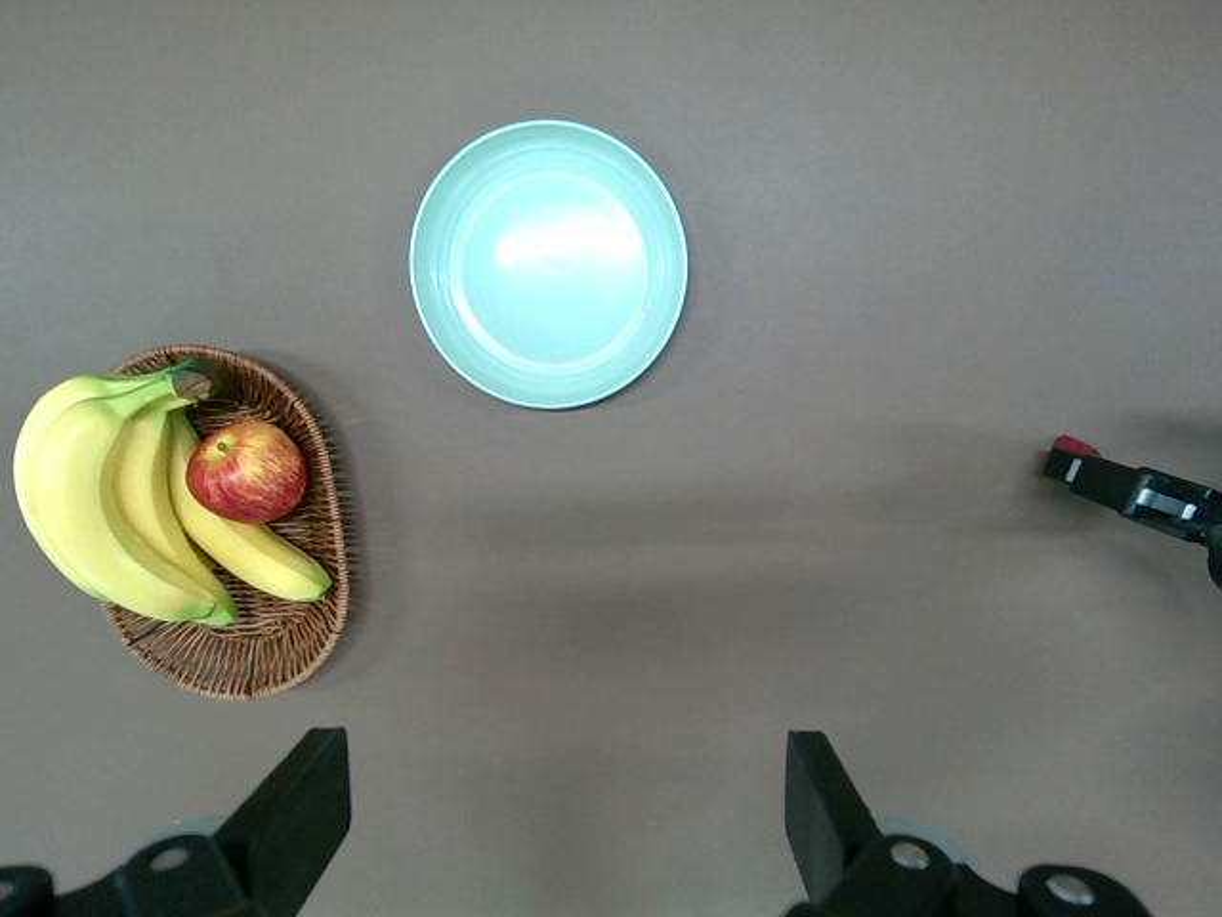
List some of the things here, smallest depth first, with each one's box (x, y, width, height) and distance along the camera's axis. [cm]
- yellow banana: [19, 371, 214, 254], 48.1 cm
- yellow banana: [13, 374, 138, 226], 48.7 cm
- yellow banana: [113, 403, 122, 210], 51.4 cm
- red apple: [187, 418, 120, 105], 51.7 cm
- turquoise plate: [409, 120, 278, 289], 54.0 cm
- yellow banana: [170, 411, 162, 191], 54.9 cm
- brown wicker basket: [105, 346, 246, 353], 60.1 cm

